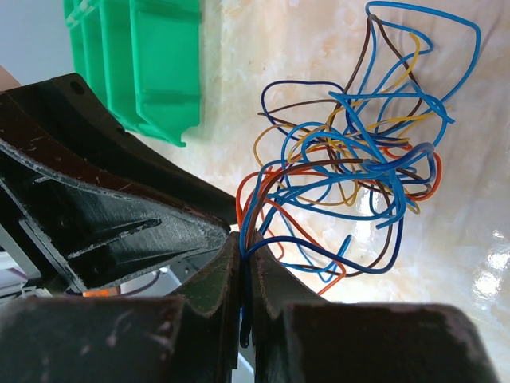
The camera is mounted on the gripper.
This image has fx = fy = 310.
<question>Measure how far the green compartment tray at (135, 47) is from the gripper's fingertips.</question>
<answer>approx. 26.7 centimetres</answer>
